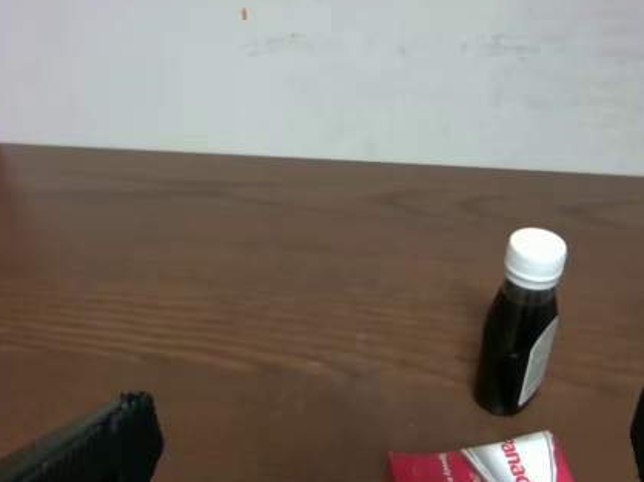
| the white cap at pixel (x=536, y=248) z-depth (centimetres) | 26 |
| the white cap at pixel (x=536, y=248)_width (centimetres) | 3 |
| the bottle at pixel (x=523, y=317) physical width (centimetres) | 4 |
